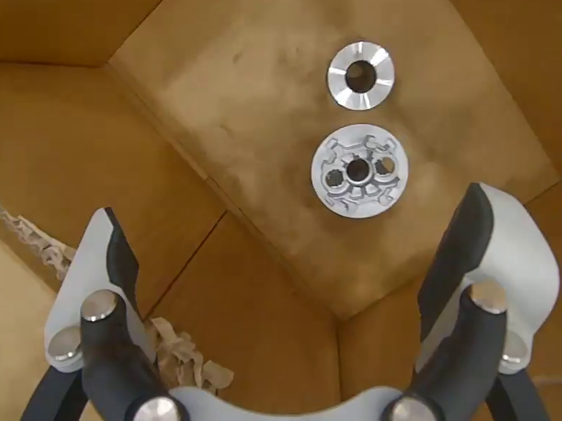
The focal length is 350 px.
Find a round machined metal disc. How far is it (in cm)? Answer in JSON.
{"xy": [360, 72], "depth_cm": 20.3}
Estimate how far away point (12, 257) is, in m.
0.12
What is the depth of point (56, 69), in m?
0.21
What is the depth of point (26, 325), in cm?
12.6
